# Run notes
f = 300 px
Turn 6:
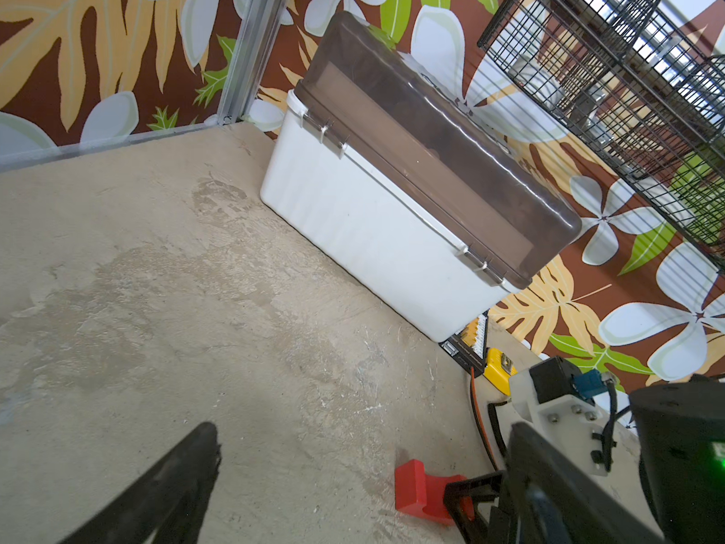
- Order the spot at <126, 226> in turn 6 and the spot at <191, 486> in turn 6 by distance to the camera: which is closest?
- The spot at <191, 486> in turn 6
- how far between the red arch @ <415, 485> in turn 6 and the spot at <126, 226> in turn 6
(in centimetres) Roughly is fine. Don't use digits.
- Thirty-three centimetres
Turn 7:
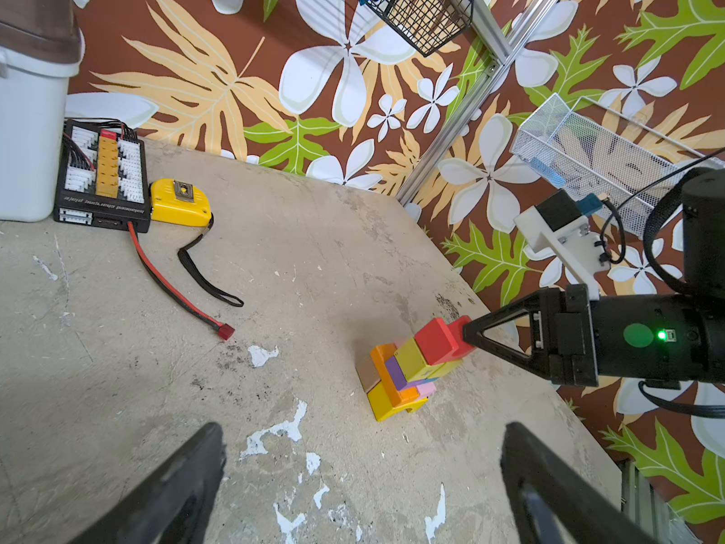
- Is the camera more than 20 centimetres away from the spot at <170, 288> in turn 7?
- Yes
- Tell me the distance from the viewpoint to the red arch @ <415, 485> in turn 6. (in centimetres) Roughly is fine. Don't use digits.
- Twenty-five centimetres
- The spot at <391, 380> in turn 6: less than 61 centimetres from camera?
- Yes
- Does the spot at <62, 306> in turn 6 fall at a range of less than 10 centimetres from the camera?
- No
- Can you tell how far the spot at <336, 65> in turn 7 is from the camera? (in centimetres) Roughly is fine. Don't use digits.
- Fifty-two centimetres
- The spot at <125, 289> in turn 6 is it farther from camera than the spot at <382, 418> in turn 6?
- No
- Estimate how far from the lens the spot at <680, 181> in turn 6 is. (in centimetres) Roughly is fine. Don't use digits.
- Forty-three centimetres
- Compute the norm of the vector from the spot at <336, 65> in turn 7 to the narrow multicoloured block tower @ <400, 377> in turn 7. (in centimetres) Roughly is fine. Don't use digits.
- Forty-eight centimetres
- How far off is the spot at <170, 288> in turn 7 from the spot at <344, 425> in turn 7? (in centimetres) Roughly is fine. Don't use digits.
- Twenty centimetres
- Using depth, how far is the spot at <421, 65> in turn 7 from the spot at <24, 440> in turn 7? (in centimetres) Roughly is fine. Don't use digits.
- Seventy-two centimetres
